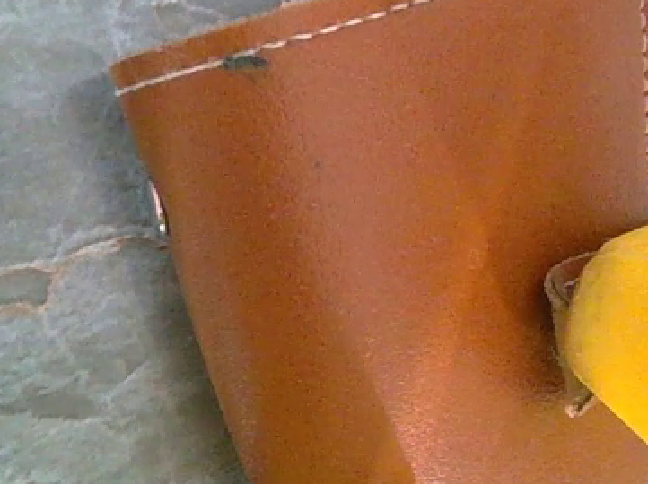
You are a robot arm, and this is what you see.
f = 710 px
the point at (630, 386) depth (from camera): 8cm
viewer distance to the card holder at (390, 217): 8cm
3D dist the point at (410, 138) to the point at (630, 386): 4cm
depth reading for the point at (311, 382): 8cm
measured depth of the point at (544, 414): 10cm
